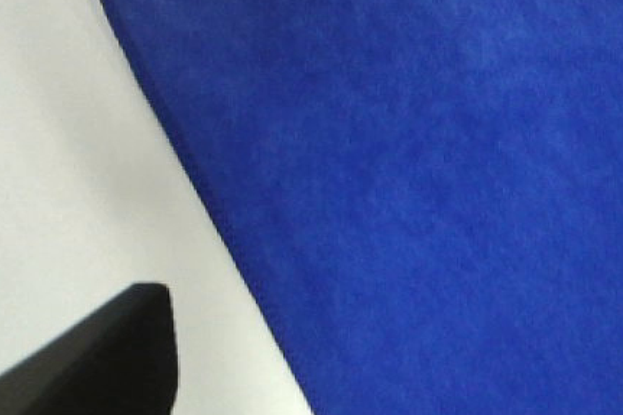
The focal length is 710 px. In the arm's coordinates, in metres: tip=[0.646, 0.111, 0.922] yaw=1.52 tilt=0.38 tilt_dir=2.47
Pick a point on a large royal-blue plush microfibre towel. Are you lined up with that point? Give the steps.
Large royal-blue plush microfibre towel: at (506, 75)
Where the gripper would land: (295, 192)
Offset right in the image ≈ 0.096 m
Offset up in the image ≈ 0.053 m
Image right, in the arm's axes = (cos(yaw), sin(yaw)) = (cos(1.52), sin(1.52)) = (0.051, 0.999)
Image up, in the arm's axes = (-sin(yaw), cos(yaw)) = (-0.999, 0.051)
Move = offset right × image right + offset up × image up = 0.096 × (0.051, 0.999) + 0.053 × (-0.999, 0.051) = (-0.048, 0.099) m
Target = tip + move = (0.646, 0.111) + (-0.048, 0.099) = (0.598, 0.210) m
Distance to move = √((-0.048)² + 0.099²) = 0.110 m
Lined up (within 0.02 m)? 0.110 ≥ 0.02, so no
